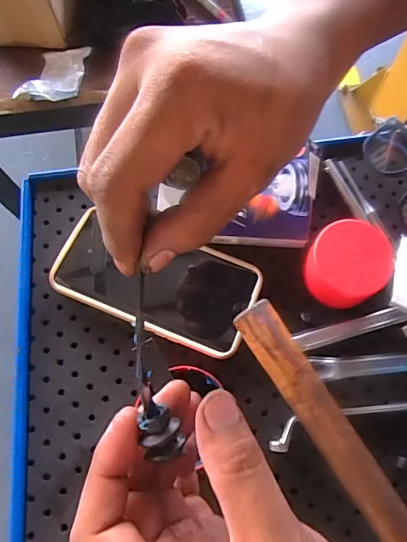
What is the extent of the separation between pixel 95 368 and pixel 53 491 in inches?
3.37

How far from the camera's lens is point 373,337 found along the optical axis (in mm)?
353

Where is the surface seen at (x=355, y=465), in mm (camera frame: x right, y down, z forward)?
(107, 133, 306)

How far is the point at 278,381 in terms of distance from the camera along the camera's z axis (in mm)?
323

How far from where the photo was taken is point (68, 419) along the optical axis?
357 mm

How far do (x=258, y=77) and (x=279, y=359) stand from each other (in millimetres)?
225

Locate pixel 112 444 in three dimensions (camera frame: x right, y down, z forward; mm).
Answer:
(-36, 71, 195)

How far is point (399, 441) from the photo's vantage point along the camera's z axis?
33.6cm

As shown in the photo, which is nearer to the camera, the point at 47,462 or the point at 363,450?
the point at 363,450

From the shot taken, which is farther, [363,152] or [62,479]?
[363,152]

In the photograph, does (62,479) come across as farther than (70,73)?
No

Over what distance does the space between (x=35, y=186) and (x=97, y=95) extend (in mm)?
255

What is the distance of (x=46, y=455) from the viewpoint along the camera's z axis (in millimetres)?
351

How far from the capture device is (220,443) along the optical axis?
18.0 cm

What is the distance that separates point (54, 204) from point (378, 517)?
14.14 inches

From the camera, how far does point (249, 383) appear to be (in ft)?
1.178

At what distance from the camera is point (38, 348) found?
0.372 meters

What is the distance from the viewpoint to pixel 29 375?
0.366 m

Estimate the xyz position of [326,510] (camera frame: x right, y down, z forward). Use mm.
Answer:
(59, 110, 210)

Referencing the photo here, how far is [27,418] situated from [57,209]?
175 millimetres

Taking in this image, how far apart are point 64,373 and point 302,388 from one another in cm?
18.7

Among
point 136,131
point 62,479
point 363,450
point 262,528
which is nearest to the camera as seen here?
point 136,131

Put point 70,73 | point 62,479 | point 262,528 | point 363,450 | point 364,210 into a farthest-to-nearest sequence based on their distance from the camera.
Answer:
point 70,73, point 364,210, point 62,479, point 363,450, point 262,528
